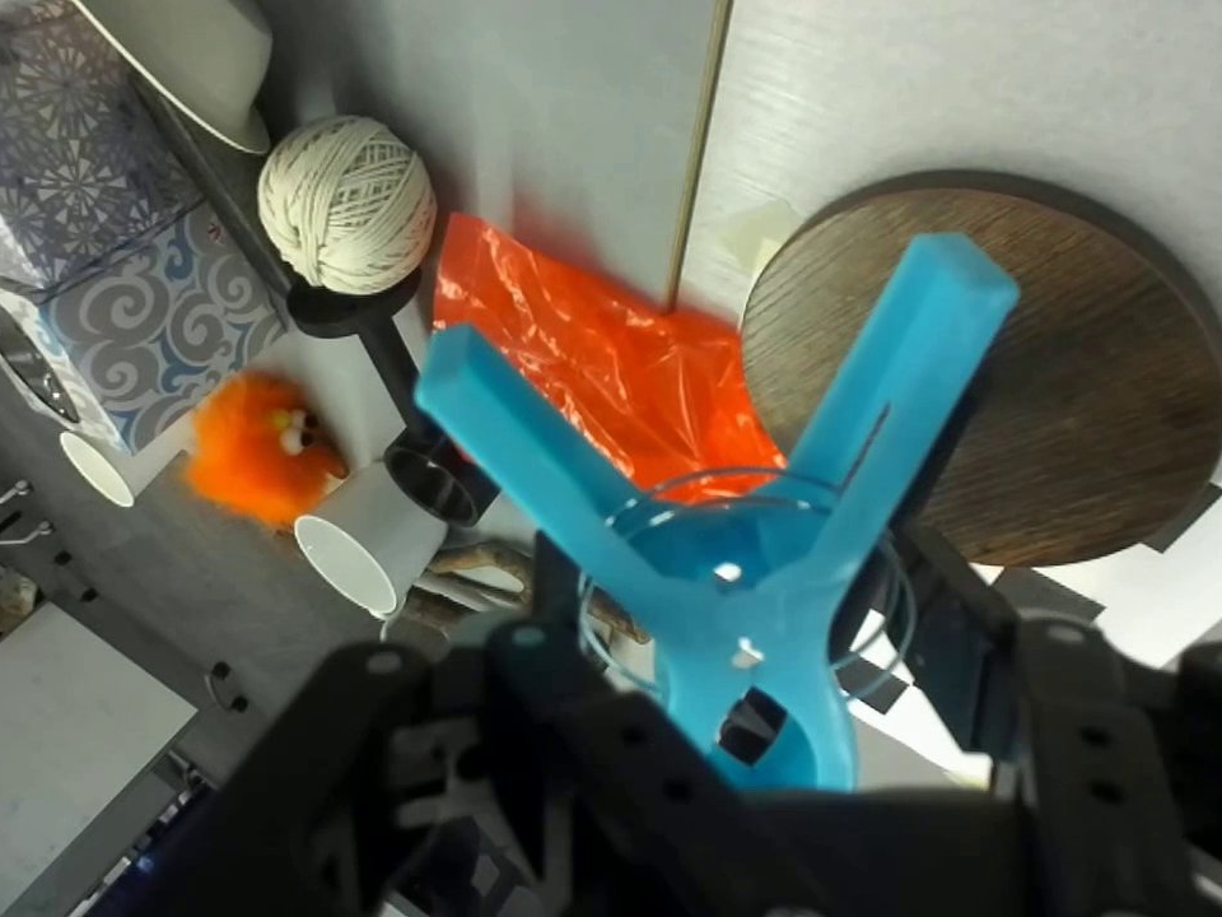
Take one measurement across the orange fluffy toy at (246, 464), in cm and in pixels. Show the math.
True size ≈ 10.3 cm
Edges: (207, 499), (313, 406)
Size in pixels = √((313 − 207)² + (499 − 406)²) = 141 px
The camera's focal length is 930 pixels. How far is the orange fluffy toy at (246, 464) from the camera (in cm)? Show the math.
Depth = focal length × true size ÷ size in pixels = 930 × 10.3 ÷ 141 = 67.9 cm
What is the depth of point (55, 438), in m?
4.113
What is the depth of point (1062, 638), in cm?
12.2
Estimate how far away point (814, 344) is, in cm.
35.3
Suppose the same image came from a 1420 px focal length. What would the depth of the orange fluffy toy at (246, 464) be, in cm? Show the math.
Depth = focal length × true size ÷ size in pixels = 1420 × 10.3 ÷ 141 = 103.7 cm
